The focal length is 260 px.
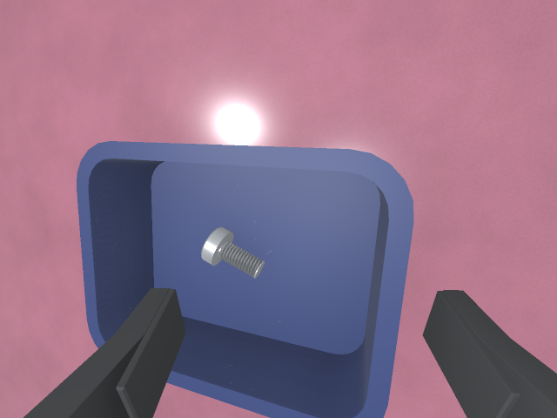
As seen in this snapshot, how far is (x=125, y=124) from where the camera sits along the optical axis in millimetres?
157

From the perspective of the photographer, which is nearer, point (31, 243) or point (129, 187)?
point (129, 187)

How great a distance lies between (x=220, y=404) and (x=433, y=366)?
0.128m

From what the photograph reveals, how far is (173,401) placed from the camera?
17.9 cm

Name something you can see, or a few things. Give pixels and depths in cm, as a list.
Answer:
- bolt (230, 252): 13.0 cm
- tray (301, 286): 13.6 cm

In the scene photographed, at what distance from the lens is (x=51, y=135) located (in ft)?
0.578

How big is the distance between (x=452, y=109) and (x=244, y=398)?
0.147 metres

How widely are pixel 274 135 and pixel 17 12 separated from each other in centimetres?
19.1

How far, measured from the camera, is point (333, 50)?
118 millimetres

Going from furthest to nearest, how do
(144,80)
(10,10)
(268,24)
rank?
(10,10) > (144,80) > (268,24)

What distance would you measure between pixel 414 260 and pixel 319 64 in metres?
0.100

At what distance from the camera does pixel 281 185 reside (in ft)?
0.431

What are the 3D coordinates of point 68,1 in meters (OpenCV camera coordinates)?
(-0.124, -0.123, 0.156)

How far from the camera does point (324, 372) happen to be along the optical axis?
4.88 inches

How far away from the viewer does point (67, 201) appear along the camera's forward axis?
181 mm

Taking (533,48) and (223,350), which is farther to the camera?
(223,350)

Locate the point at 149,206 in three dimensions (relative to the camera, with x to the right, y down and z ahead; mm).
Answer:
(-76, -1, 155)

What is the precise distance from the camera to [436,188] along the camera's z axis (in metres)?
0.114
